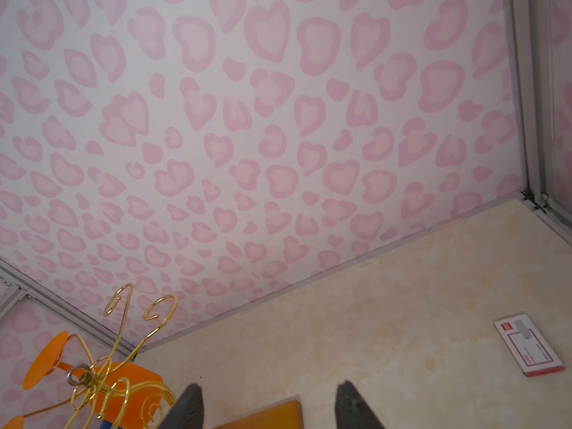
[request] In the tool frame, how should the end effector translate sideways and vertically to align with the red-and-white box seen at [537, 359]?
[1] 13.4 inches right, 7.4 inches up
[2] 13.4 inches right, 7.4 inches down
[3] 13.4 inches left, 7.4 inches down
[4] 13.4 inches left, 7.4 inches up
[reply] [2] 13.4 inches right, 7.4 inches down
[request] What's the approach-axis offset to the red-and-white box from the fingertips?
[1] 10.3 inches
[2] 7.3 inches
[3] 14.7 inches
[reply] [2] 7.3 inches
